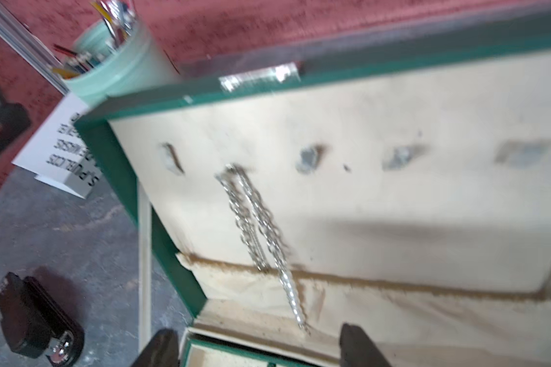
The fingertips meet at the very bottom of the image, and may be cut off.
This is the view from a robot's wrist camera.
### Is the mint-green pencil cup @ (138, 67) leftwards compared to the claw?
yep

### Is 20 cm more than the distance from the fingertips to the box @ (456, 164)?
yep

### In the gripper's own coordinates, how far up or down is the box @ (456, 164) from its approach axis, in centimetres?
2.8 cm up.

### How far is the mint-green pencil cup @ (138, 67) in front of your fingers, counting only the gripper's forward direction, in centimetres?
29.0 cm forward.

